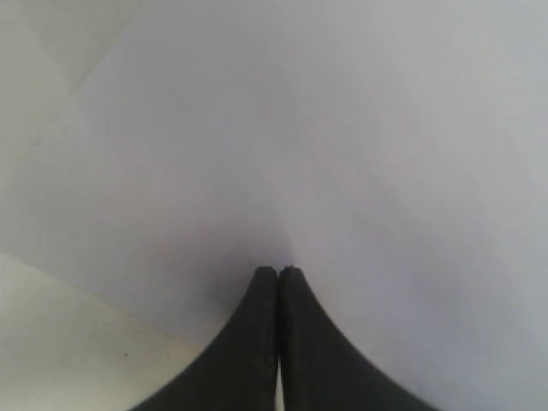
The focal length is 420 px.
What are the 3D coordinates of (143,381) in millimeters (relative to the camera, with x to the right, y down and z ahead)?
(-34, 52, 113)

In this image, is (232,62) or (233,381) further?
(232,62)

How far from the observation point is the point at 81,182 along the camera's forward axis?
10.9cm

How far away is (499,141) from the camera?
15.5cm

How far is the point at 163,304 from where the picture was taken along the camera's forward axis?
0.378 feet

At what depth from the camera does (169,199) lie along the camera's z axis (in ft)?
0.380

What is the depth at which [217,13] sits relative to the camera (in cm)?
12.0

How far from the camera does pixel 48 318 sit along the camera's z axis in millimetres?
106

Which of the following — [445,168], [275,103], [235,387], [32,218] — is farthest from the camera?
[445,168]

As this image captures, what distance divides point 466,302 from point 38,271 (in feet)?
0.443

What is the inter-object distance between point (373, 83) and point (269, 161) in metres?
0.044

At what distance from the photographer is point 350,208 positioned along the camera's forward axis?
0.135 meters

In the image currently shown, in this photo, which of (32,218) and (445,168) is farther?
(445,168)

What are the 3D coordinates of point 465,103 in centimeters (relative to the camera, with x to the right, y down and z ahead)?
(6.8, -2.9, 15.0)

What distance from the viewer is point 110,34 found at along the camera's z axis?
111mm

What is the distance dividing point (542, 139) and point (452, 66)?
4.8 cm

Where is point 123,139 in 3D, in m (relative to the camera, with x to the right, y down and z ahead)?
(-0.039, -0.012, 0.112)

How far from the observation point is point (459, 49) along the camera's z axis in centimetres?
14.9

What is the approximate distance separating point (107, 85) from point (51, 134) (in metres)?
0.019

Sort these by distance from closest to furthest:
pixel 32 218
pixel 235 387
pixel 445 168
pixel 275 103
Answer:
pixel 235 387 < pixel 32 218 < pixel 275 103 < pixel 445 168

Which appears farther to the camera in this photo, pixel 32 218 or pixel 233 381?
pixel 32 218

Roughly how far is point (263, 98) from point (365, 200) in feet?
0.152

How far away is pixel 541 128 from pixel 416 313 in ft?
0.283
